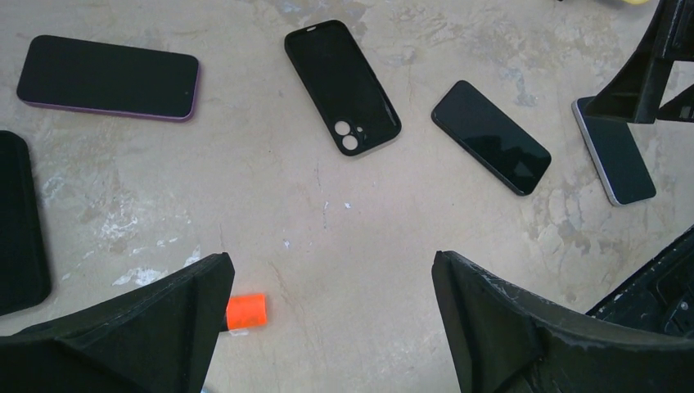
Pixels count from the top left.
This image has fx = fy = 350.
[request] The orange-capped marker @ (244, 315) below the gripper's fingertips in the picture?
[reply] yes
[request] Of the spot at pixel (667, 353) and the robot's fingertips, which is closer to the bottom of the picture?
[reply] the spot at pixel (667, 353)
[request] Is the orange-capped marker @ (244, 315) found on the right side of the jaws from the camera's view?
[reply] no
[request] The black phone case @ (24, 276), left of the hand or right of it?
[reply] left
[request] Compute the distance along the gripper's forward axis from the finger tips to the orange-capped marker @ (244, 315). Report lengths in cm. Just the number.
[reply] 4.7
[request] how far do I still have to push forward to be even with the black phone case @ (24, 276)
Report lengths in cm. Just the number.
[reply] 6.0
